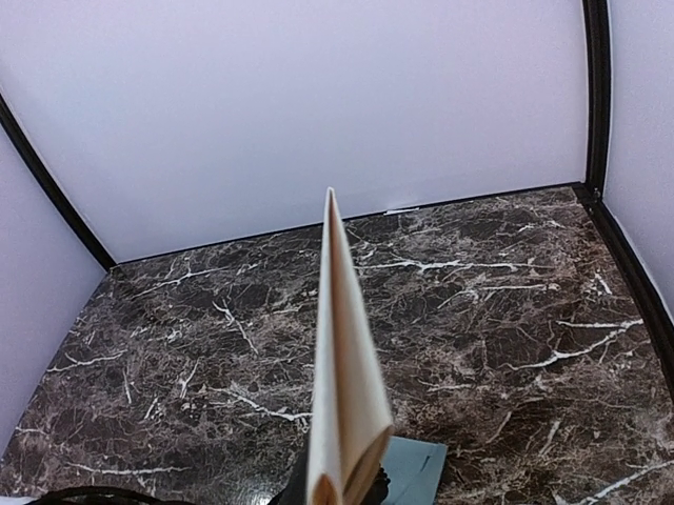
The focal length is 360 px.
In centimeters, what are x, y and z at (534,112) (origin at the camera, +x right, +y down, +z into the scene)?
(33.8, -23.1, 49.2)

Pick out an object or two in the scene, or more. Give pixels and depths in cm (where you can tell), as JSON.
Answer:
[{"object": "envelope", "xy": [416, 469], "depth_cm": 30.4}, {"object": "letter", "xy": [344, 390]}]

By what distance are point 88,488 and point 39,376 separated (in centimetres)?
43.3

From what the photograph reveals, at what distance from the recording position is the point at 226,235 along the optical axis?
2.563ft

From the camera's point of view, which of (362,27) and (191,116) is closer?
(362,27)

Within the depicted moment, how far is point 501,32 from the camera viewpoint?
42.3 centimetres

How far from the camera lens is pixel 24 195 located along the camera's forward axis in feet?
2.241

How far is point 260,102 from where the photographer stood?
567 mm

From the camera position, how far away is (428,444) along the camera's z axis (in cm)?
32.2

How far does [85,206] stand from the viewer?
79.8 centimetres

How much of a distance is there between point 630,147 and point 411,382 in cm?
47.9

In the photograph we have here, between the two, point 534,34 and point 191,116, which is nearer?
point 534,34

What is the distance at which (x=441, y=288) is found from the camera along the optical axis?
1.550ft

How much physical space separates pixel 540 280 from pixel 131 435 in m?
0.625

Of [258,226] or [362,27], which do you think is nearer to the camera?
[362,27]

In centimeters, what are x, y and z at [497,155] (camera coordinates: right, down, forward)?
(29.1, -16.8, 55.7)

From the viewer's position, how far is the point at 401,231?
0.590 meters

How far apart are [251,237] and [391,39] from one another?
0.493 m
